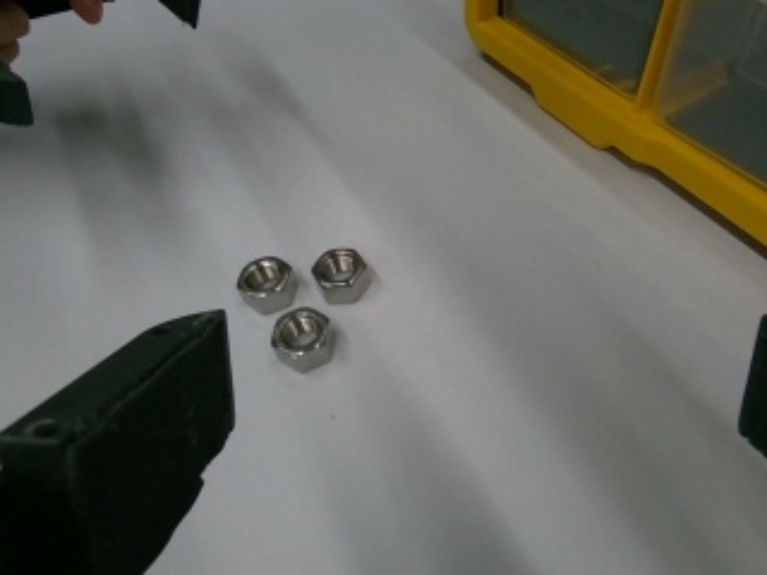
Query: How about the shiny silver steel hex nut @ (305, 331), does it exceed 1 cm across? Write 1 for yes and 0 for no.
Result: 1
